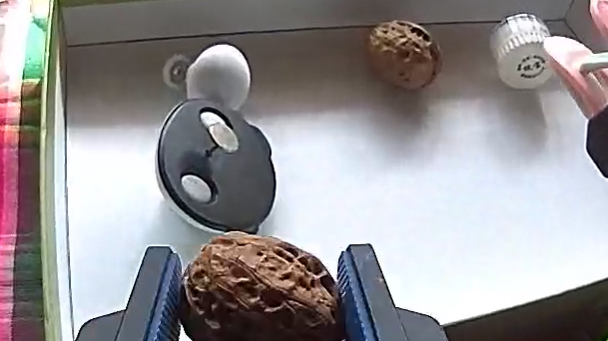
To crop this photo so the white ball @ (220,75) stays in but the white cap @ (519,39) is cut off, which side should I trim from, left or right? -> right
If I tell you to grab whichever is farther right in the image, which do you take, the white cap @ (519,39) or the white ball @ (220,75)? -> the white cap
